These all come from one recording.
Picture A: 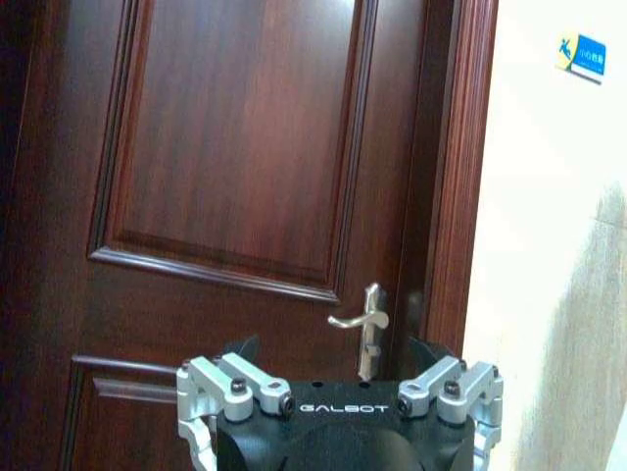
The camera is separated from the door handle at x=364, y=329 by 62.0 centimeters.
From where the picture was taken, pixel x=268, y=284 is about 59.0 centimeters away.
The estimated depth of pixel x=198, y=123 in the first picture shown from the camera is 56.8 centimeters.
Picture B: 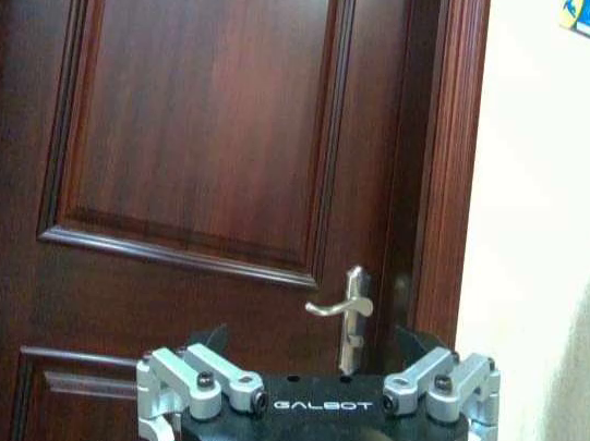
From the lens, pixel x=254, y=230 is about 59.8 centimeters away.
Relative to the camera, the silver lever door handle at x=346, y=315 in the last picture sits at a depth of 62.3 centimeters.
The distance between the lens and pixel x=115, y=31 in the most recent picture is 54.8 centimeters.
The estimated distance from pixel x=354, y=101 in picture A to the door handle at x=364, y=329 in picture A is 33.5 centimeters.
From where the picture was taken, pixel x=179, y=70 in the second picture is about 57.0 centimeters away.
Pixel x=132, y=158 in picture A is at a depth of 54.5 centimeters.
